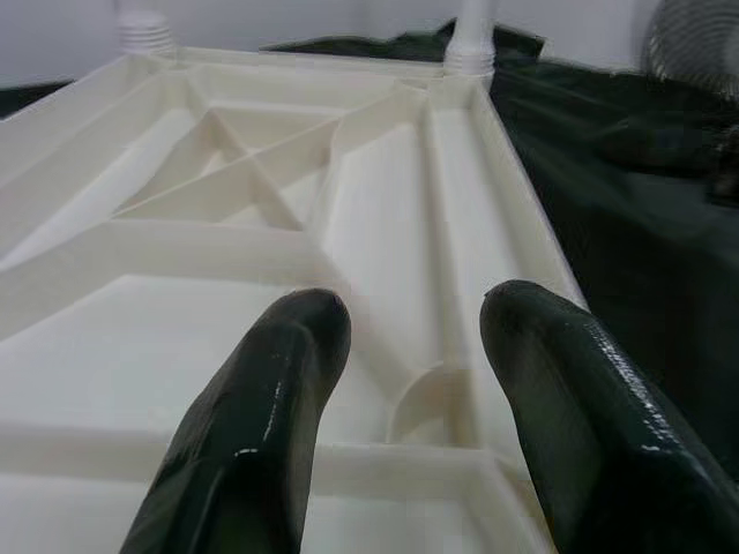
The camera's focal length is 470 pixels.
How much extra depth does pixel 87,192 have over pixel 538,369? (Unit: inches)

roughly 6.0 inches

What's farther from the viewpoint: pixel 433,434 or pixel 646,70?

pixel 646,70

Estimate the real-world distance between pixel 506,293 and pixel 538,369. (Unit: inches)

roughly 0.8 inches

